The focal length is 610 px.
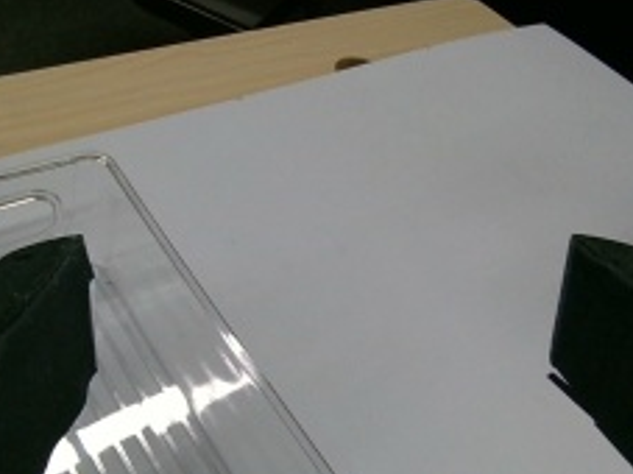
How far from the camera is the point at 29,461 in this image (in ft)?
0.244

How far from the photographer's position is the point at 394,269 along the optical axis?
1.180ft

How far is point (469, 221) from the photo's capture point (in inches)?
16.08

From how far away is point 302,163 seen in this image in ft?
1.318

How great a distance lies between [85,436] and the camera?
244 millimetres

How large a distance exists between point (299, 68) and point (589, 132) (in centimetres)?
25.1

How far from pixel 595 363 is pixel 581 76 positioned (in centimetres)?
57.3

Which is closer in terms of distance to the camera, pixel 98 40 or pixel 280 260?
pixel 280 260

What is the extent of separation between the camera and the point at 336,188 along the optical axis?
1.292 ft

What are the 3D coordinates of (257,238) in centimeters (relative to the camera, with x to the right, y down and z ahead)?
(-3.4, 0.1, 34.7)

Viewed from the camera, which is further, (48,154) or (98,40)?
(98,40)

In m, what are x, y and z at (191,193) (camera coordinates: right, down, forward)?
(-0.075, -0.025, 0.357)

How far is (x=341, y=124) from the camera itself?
44.2cm

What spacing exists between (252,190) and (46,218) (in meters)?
0.128

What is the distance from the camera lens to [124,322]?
285mm

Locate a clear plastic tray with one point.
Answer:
(157, 425)

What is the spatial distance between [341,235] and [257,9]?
0.680 m

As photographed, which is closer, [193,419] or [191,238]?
[193,419]
